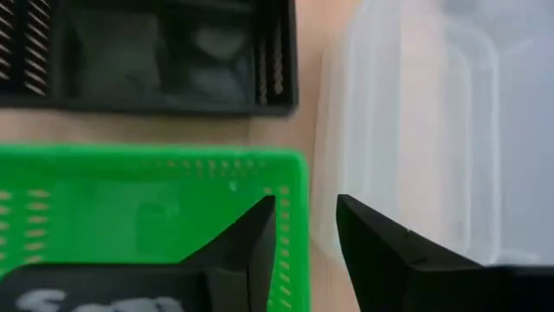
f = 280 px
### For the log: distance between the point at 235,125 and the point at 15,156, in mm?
122 millimetres

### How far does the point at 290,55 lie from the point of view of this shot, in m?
0.159 metres

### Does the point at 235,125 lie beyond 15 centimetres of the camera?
Yes

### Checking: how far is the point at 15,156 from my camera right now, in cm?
12.1 centimetres

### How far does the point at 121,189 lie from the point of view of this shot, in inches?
7.0 inches

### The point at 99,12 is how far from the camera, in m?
0.187 metres

